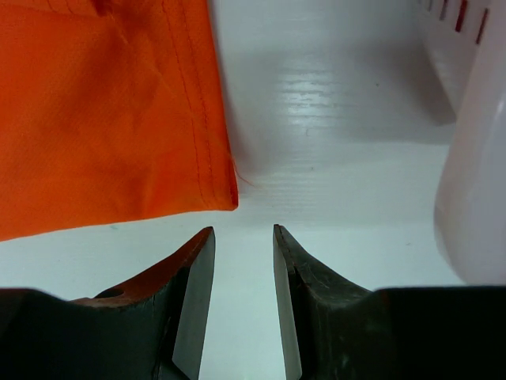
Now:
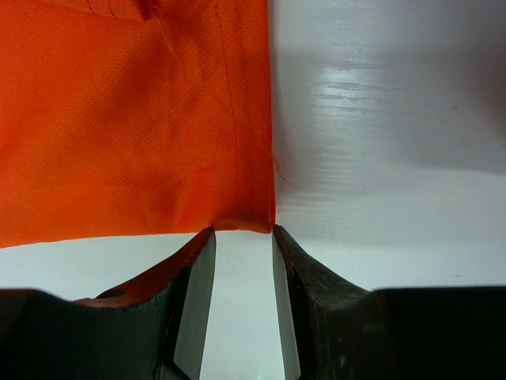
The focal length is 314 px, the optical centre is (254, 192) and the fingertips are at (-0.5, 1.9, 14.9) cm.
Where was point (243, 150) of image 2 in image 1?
[201, 134]
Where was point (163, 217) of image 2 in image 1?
[133, 204]
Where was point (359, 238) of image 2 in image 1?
[315, 215]
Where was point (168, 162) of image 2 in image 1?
[134, 150]
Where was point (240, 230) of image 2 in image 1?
[206, 211]
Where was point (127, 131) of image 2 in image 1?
[93, 121]
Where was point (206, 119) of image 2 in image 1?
[165, 107]
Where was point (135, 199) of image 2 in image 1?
[105, 188]
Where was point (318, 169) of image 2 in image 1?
[269, 148]
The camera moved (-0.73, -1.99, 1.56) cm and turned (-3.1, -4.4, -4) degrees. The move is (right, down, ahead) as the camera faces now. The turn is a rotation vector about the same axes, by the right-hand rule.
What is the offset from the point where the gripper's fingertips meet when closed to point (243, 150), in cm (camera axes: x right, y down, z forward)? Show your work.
In image 1: (201, 134)
Lens distortion: small
Without the rotation = (201, 134) rotated by (3.1, 4.4, 4) degrees = (230, 114)
Shift in y = 114 - 150 = -36 px
Pixels from centre = 114 - 192 = -78 px
Depth = (focal length * move down - pixels from centre * move ahead) / shift = (314 * (-1.99) - (-78) * 1.56) / (-36) = (-624.86 - (-121.68)) / (-36) = -503.18 / (-36) = 14.0 cm
Right of the camera = (x - centre x) * depth / focal length = (243 - 254) * 14.0 / 314 = -0.5 cm
Down from the camera = (y - centre y) * depth / focal length = (150 - 192) * 14.0 / 314 = -1.9 cm
From the fingertips = (right, down, depth) - fingertips = (-0.5, -1.9, 14.0) - (-0.5, 1.9, 14.9) = (0.0, -3.8, -0.9) cm
Would closing now pinch that exact spot? no
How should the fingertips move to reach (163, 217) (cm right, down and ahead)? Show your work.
In image 1: (133, 204)
Lens distortion: small
Without the rotation = (133, 204) rotated by (3.1, 4.4, 4) degrees = (160, 179)
Shift in y = 179 - 217 = -38 px
Pixels from centre = 179 - 192 = -13 px
Depth = (focal length * move down - pixels from centre * move ahead) / shift = (314 * (-1.99) - (-13) * 1.56) / (-38) = (-624.86 - (-20.28)) / (-38) = -604.58 / (-38) = 15.9 cm
Right of the camera = (x - centre x) * depth / focal length = (163 - 254) * 15.9 / 314 = -4.6 cm
Down from the camera = (y - centre y) * depth / focal length = (217 - 192) * 15.9 / 314 = 1.3 cm
From the fingertips = (right, down, depth) - fingertips = (-4.6, 1.3, 15.9) - (-0.5, 1.9, 14.9) = (-4.1, -0.6, 1.0) cm
Would closing now pinch that exact spot? maybe
